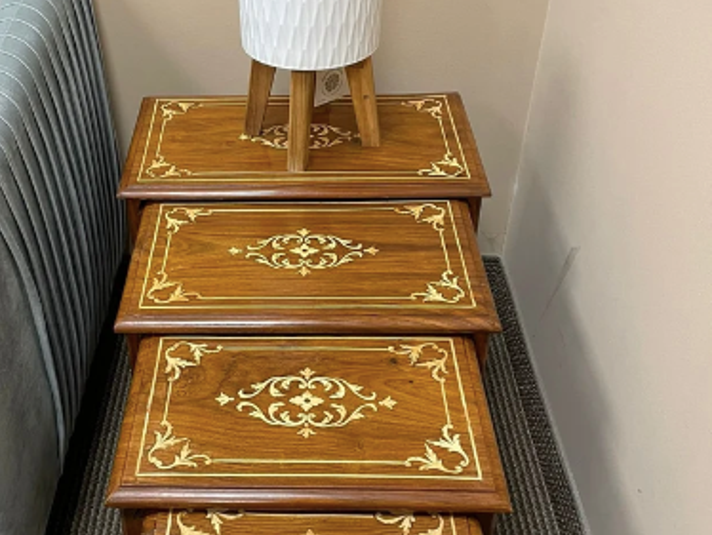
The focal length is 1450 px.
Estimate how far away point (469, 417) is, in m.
1.616
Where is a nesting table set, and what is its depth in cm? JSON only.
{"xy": [307, 448], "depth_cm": 158.3}
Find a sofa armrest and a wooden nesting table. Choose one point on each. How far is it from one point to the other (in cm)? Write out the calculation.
Sofa armrest: pixel (2, 292), depth ≈ 173.2 cm
Wooden nesting table: pixel (309, 269), depth ≈ 178.3 cm
Offset across the image ≈ 36.8 cm
Depth offset = 178.3 − 173.2 = 5.1 cm
Straight-line distance = √(offset across the image² + depth offset²) = √(36.8² + 5.1²) = 37.2 cm
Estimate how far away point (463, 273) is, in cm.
177.2
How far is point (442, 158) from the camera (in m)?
1.930
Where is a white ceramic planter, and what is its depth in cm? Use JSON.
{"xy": [311, 2], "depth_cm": 174.7}
